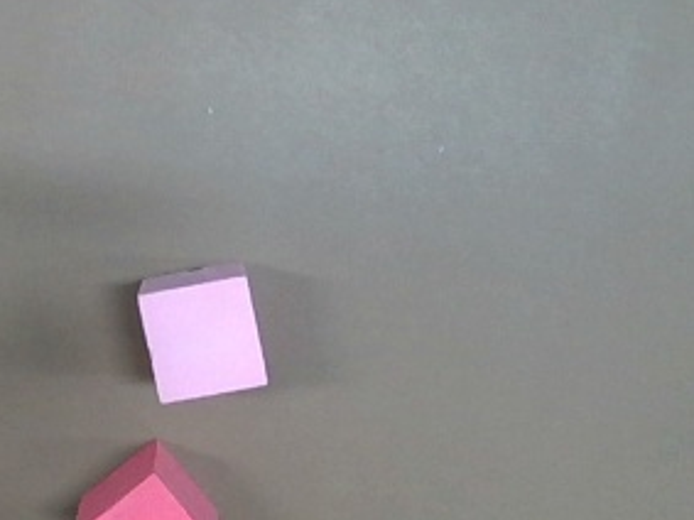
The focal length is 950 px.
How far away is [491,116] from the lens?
0.567 metres

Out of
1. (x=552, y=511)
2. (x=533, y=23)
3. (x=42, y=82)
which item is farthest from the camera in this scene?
(x=552, y=511)

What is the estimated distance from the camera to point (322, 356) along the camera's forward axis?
0.574m

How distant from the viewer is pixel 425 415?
58.8 cm

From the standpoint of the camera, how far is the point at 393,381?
58.2 centimetres

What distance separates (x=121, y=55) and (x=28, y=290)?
0.149m

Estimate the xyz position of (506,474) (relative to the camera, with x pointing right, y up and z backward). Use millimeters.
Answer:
(93, -128, -601)

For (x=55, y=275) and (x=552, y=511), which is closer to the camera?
(x=55, y=275)

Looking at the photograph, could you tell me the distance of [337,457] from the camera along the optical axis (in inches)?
23.01

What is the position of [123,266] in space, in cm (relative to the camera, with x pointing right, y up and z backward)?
(-13.2, -0.4, -54.9)

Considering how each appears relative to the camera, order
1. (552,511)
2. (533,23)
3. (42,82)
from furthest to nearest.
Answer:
(552,511) → (533,23) → (42,82)

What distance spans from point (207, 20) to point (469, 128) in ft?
0.538

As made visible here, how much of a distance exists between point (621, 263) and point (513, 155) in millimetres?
91

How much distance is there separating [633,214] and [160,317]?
284mm

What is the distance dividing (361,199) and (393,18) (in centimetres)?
10.6

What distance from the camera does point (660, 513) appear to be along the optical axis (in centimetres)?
61.8

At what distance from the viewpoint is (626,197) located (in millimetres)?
585

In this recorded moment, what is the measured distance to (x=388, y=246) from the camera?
0.570 m

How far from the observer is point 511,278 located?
583 mm

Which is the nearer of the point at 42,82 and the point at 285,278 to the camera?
the point at 42,82

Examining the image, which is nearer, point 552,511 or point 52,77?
point 52,77

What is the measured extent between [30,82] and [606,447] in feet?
1.330

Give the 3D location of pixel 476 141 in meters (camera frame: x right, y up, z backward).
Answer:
(0.073, 0.069, -0.568)
